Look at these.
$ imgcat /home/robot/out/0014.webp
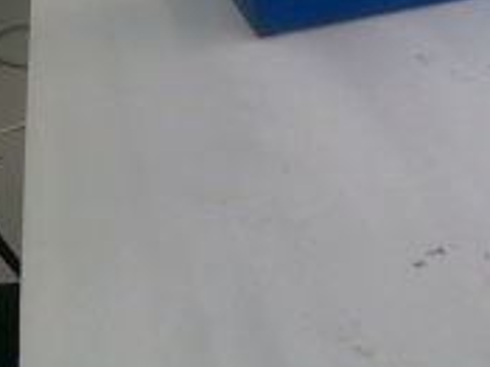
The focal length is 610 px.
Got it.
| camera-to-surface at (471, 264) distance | 8.8 in |
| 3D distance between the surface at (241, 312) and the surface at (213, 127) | 4.3 in |
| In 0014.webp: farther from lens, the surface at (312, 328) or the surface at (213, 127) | the surface at (213, 127) |
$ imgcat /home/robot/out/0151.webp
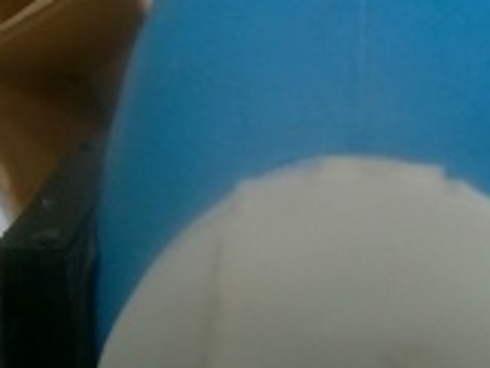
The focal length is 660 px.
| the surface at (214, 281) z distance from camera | 2.3 in |
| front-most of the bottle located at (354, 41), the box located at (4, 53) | the bottle |
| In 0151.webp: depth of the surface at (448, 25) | 2.8 in |
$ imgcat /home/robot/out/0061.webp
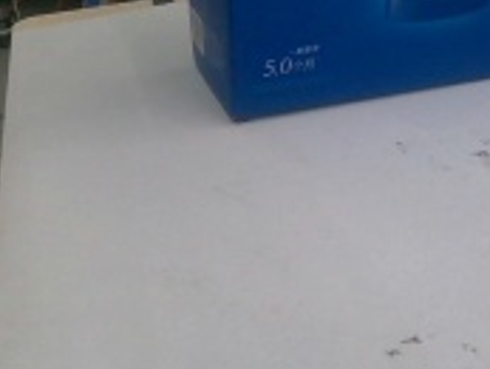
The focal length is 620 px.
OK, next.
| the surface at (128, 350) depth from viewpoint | 8.8 in |
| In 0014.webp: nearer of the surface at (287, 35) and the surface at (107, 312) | the surface at (107, 312) |
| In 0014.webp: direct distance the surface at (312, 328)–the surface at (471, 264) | 2.5 in |
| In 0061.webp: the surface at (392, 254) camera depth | 10.4 in |
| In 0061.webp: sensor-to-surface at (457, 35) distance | 14.3 in |
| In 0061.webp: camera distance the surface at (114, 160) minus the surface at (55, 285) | 3.3 in |
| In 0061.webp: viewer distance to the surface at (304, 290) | 9.7 in |
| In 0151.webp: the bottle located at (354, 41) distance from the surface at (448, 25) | 0.4 in |
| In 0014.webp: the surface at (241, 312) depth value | 8.5 in |
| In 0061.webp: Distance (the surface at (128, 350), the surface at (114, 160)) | 5.6 in |
